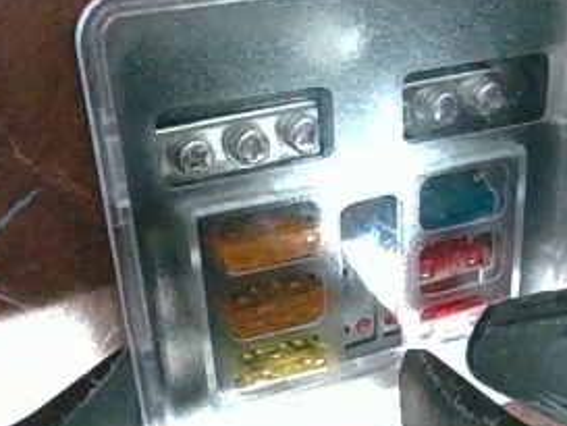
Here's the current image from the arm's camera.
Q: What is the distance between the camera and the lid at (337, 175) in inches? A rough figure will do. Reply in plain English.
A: That's 5 in.
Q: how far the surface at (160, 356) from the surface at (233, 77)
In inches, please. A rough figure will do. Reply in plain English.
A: The distance is about 2 in.
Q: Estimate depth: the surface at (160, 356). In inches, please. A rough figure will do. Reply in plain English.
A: Approximately 5 in.
